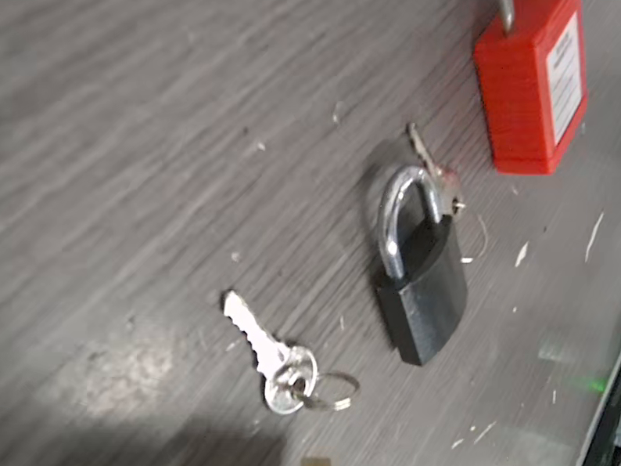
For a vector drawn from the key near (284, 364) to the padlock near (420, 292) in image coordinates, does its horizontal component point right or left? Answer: Right.
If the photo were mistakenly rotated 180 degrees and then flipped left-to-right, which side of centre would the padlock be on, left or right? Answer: Right.
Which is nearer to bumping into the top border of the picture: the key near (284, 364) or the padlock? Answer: The padlock.
